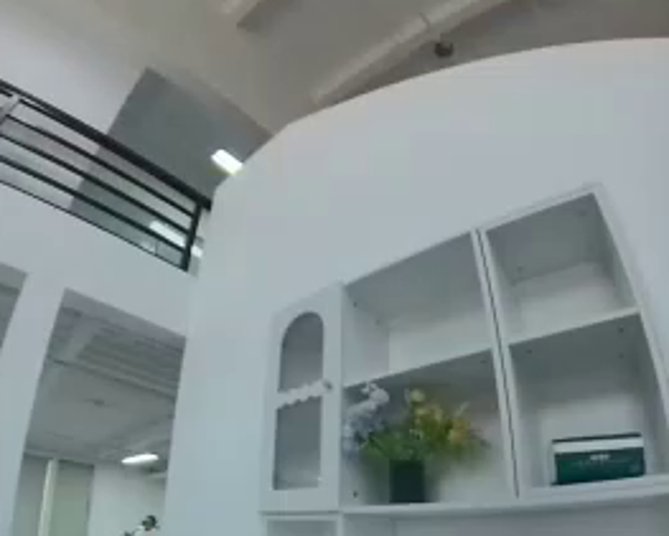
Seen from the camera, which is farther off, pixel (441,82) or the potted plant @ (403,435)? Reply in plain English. Seen from the camera, of pixel (441,82) and the potted plant @ (403,435) the further one is pixel (441,82).
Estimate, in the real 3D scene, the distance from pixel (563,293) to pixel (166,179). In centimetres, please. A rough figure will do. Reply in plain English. Going straight from pixel (563,293) to pixel (166,179) covers 305 centimetres.
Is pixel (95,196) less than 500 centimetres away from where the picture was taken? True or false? true
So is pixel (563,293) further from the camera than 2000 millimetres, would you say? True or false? false
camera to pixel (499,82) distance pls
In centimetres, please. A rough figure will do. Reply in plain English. Relative to the camera, pixel (499,82) sits at a depth of 162 centimetres.
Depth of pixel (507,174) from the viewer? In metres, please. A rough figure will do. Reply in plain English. In this image, the depth of pixel (507,174) is roughly 1.32 metres.
